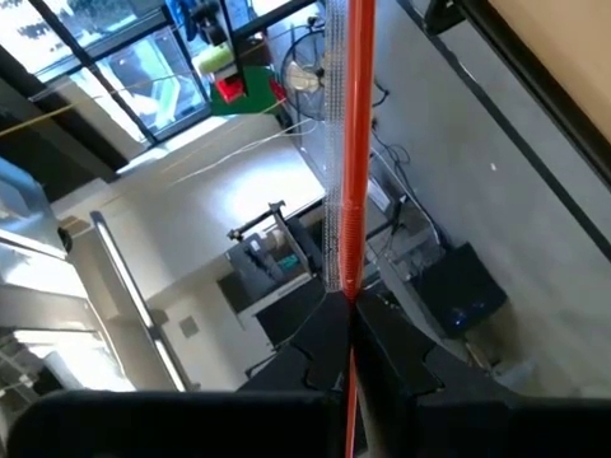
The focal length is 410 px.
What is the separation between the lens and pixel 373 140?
3.27m

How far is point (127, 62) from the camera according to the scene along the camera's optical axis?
3.75 m

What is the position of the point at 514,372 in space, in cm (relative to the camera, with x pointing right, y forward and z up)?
(158.2, 307.6, -108.3)

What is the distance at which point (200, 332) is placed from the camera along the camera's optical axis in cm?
374.7

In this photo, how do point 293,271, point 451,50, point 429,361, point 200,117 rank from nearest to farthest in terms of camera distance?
point 429,361, point 451,50, point 293,271, point 200,117

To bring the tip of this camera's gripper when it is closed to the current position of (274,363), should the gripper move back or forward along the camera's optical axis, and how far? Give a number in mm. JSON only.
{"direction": "back", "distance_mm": 46}

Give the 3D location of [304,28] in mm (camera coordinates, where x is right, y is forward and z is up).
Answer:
(-5, 2643, 1284)

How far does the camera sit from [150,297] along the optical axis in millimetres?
3861

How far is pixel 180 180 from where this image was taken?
442.4 centimetres

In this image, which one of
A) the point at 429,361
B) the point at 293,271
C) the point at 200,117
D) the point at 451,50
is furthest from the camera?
the point at 200,117

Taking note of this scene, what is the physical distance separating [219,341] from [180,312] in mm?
471

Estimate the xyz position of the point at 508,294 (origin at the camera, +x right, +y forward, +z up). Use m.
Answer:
(1.307, 2.631, -0.423)

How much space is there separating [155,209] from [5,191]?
4.315 feet

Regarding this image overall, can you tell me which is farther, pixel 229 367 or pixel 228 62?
pixel 229 367

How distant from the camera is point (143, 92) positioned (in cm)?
409.1

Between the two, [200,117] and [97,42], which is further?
[200,117]

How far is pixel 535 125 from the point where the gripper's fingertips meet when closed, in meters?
1.91

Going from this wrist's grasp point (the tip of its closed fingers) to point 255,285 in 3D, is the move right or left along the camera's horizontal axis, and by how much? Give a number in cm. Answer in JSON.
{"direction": "left", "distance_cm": 41.2}

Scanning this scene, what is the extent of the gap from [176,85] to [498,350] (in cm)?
388.7

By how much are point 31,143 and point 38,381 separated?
7.766ft

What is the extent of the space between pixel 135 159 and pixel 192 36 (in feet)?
8.75

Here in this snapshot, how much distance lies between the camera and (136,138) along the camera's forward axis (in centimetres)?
455.5

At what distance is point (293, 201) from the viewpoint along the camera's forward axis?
13.795 feet

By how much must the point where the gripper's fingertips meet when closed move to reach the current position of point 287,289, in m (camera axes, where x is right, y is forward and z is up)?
(-0.159, 3.183, -0.463)

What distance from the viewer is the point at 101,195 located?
173.72 inches

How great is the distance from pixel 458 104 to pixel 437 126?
0.929 feet
